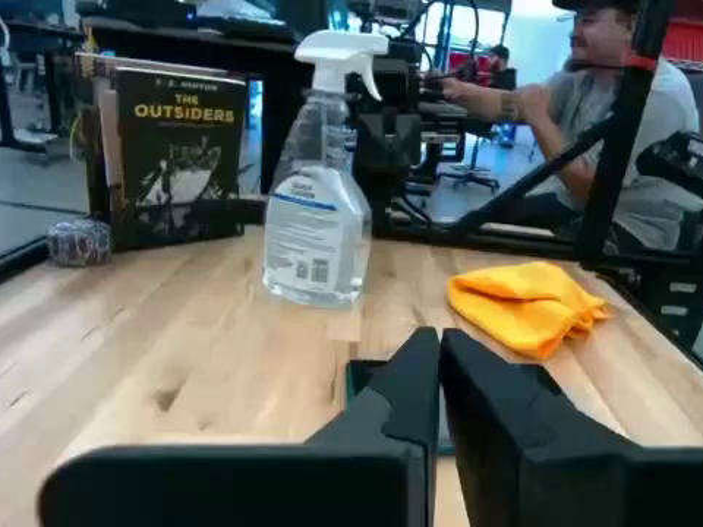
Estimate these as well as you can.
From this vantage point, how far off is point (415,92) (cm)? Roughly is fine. approx. 55 centimetres
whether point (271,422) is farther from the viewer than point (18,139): no
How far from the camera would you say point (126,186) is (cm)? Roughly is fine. approx. 58 centimetres
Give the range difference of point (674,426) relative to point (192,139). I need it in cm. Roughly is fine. approx. -23 centimetres
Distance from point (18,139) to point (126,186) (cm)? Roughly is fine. approx. 406 centimetres
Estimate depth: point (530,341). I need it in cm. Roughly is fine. approx. 46 centimetres
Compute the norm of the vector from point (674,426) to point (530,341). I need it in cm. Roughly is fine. approx. 14 centimetres
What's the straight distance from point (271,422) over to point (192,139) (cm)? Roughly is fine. approx. 39 centimetres
